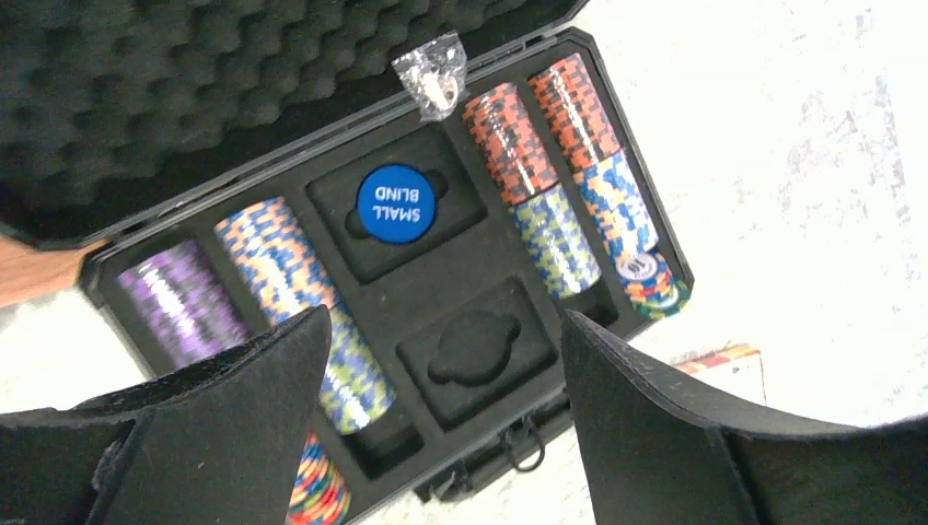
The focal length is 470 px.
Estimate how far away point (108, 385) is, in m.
0.286
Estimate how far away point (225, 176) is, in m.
0.247
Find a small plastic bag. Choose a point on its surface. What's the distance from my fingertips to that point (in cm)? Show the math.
Where the fingertips would meet: at (443, 320), depth ~ 14.9 cm
Small plastic bag: at (430, 68), depth ~ 26.9 cm
Forward = object depth - fingertip depth = 26.9 - 14.9 = 12.0 cm
Right of the fingertips ~ -1.2 cm
Down from the fingertips ~ -13.0 cm
Straight-line distance = sqrt(forward**2 + right**2 + down**2) = sqrt(12.0**2 + (-1.2)**2 + (-13.0)**2) = 17.7 cm
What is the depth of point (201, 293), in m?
0.241
